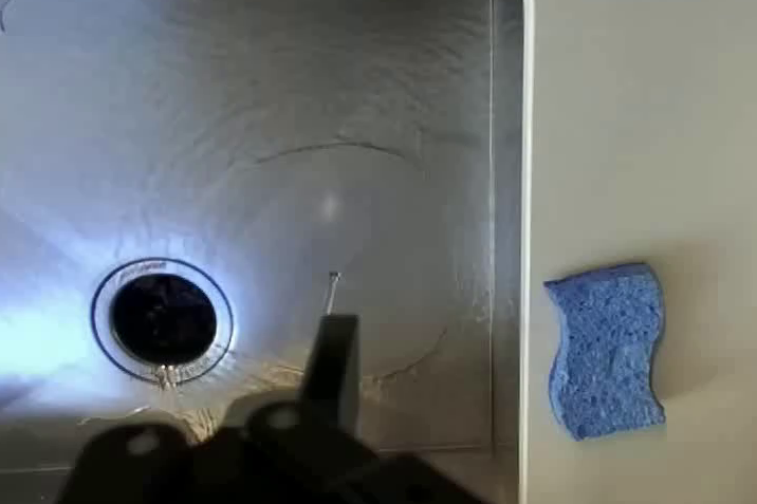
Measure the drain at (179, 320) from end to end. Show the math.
True span ≈ 11.6 cm
Endpoints: (92, 320), (232, 320)
Span in pixels = 232 - 92 = 140 px
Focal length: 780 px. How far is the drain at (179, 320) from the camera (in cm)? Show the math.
Depth = focal length · true span / span in pixels = 780 · 11.6 / 140 = 64.6 cm
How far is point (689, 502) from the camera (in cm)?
54.4
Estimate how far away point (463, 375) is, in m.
0.687
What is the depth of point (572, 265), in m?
0.478
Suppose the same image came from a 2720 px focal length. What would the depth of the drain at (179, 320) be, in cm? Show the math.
Depth = focal length · true span / span in pixels = 2720 · 11.6 / 140 = 225.4 cm
